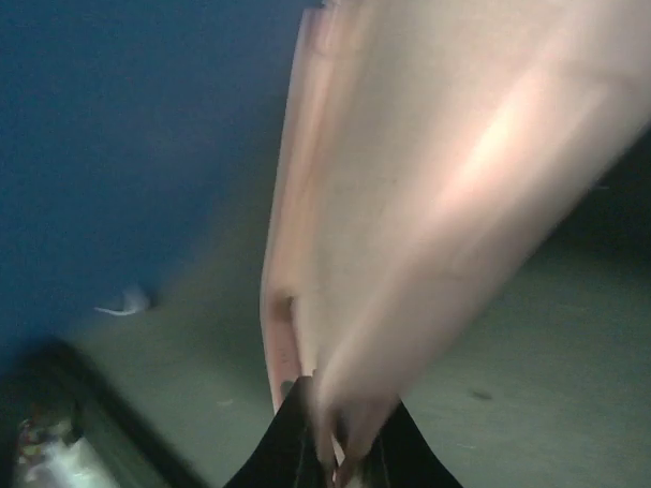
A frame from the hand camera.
what depth is pixel (119, 402) at Answer: 14.0 inches.
In this photo, does pixel (234, 408) lie less than 5 inches from the point the shot was taken from? Answer: No.
What depth does the camera see pixel (160, 315) at? Answer: 11.8 inches.
Compare the depth of pixel (269, 48) and pixel (622, 330). Which is farther? Answer: Pixel (269, 48).
So how far away from us is pixel (251, 122) in this picture? Answer: 8.7 inches.
